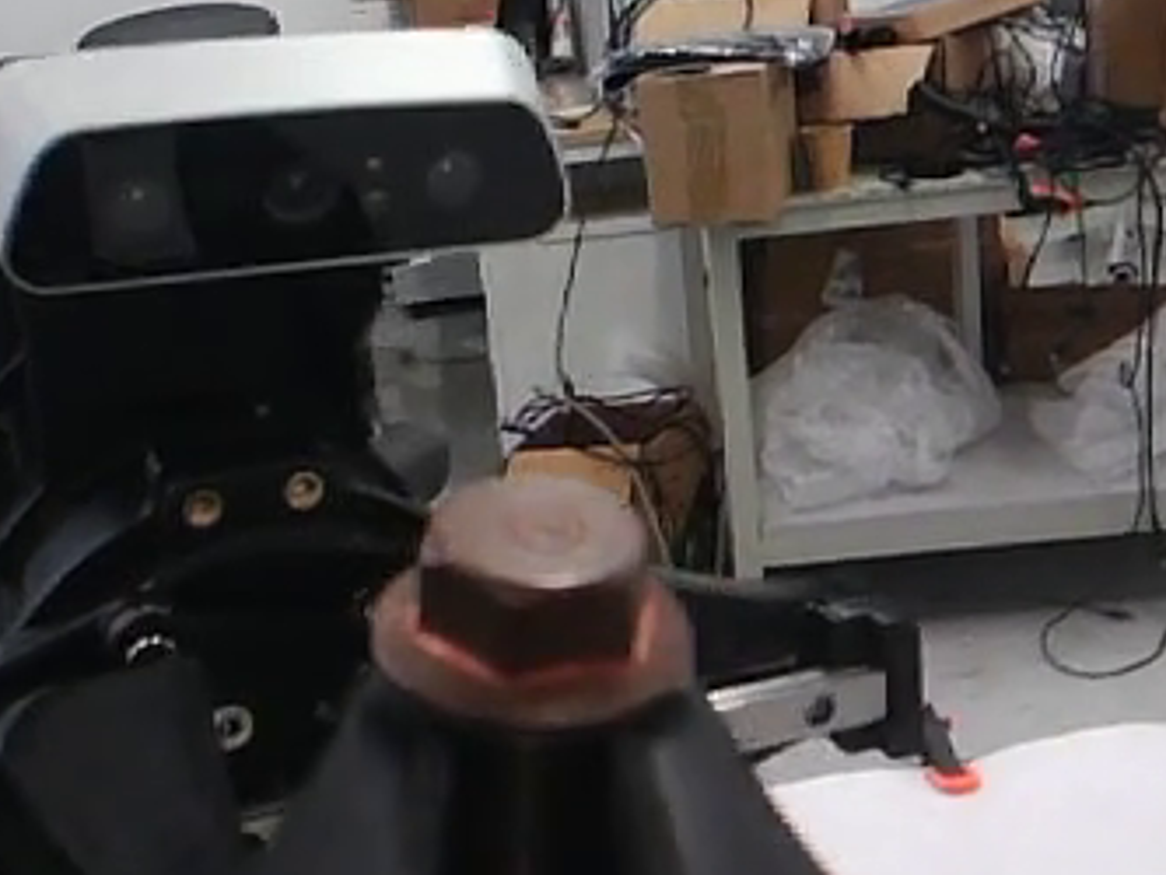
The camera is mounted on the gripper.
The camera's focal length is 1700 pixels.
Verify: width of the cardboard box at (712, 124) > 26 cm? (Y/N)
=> N.
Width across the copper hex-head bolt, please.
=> roughly 1.8 cm
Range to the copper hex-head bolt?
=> Approximately 9.7 cm.
